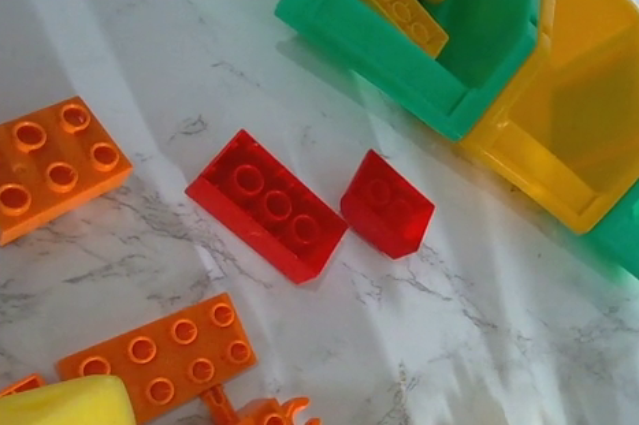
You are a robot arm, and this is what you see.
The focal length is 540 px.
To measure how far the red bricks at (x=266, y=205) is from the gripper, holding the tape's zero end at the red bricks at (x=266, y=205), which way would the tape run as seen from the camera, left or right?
right

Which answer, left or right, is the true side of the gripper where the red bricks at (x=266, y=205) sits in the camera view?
left

